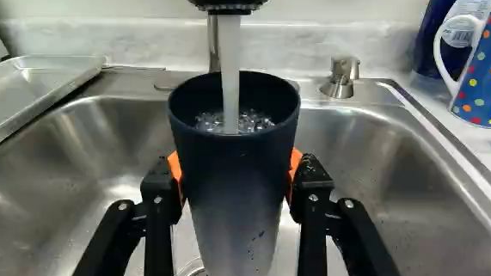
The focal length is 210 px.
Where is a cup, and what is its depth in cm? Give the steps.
Pixel: (468, 99)
Edge pixels: (467, 15), (467, 120)
Span in the image = 120 - 15 = 105 px
Real span: about 13.9 cm
Depth = focal length * real span / span in the image = 210 * 13.9 / 105 = 27.8 cm
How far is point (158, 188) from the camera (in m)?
0.120
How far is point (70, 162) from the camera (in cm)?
35.3
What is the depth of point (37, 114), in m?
0.296
